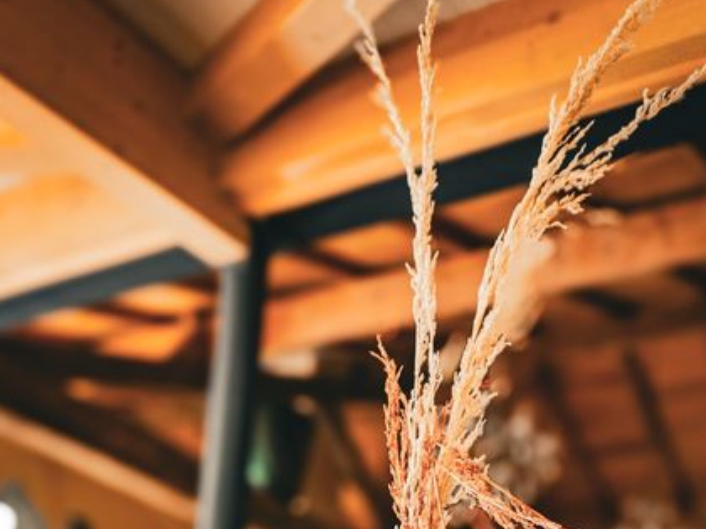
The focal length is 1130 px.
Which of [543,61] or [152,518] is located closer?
[543,61]

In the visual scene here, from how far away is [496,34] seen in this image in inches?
111

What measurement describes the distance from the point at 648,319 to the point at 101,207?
136 inches

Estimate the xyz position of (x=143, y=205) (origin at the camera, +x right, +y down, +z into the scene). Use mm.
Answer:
(-581, -163, 3163)

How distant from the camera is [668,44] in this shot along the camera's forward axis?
8.02ft

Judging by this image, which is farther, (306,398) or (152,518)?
(152,518)

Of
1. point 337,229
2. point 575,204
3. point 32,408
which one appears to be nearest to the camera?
point 575,204

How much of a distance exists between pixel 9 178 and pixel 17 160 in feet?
2.79

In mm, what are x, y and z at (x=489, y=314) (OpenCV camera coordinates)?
(154, 57, 1260)

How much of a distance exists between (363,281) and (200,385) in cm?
97

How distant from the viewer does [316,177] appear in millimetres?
3146

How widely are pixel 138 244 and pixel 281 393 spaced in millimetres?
1890

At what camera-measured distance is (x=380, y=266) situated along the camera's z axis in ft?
16.8

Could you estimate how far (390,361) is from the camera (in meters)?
1.34

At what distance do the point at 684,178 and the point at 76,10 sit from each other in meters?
2.52

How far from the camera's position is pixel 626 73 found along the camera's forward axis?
100 inches

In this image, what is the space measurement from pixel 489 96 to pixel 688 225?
2066mm

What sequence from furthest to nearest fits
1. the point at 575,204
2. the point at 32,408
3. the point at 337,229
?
the point at 32,408 > the point at 337,229 > the point at 575,204

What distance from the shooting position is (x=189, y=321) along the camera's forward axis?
5692mm

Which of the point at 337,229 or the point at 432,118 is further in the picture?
the point at 337,229

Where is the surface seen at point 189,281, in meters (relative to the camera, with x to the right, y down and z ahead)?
(-0.76, 0.08, 5.24)

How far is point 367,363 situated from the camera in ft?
18.9

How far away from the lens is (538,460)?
6.17 metres
